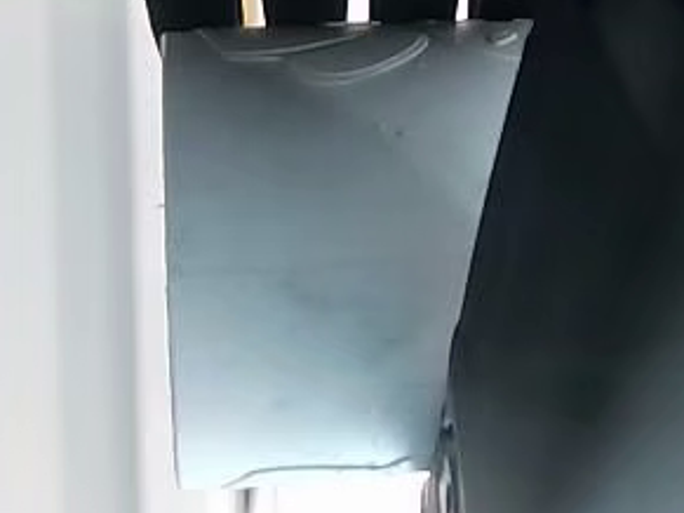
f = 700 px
Q: What's the z-distance of point (436, 478) from the camera? (in meters)
A: 0.099 m
Q: Along the viewing direction, how far away is point (337, 95)? (in meters)
A: 0.097 m
Q: Give the depth of point (504, 212) relative to the camera. (in meters)
A: 0.064 m
Q: Which is at less depth: point (231, 38) or point (111, 368)?
A: Point (231, 38)
Q: Nearer to camera: point (92, 222), or point (271, 168)?
A: Point (271, 168)
Q: Tell me the distance between point (231, 38) and point (436, 478). (in meters)
A: 0.069 m
Q: what's the real distance point (111, 368) to point (504, 212)
(in meters)
A: 0.369 m
